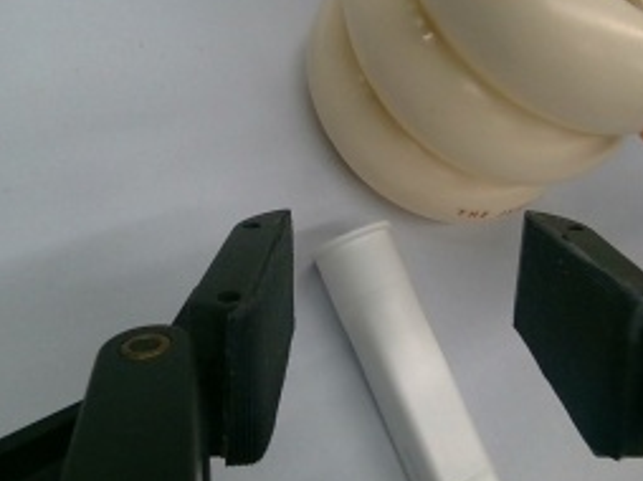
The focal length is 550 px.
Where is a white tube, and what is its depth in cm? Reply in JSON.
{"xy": [408, 368], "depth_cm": 15.1}
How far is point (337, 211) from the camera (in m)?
0.183
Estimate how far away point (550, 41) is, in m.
0.112
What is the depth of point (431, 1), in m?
0.127
